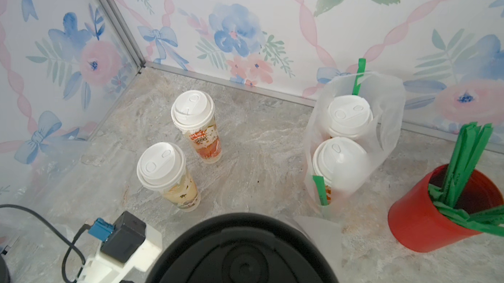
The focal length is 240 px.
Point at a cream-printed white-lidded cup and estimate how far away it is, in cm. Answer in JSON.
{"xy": [164, 175], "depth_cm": 42.1}
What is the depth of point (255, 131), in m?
0.665
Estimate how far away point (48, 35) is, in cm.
61.4
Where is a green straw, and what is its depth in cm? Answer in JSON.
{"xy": [361, 61], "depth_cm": 42.0}
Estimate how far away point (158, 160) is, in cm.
43.6
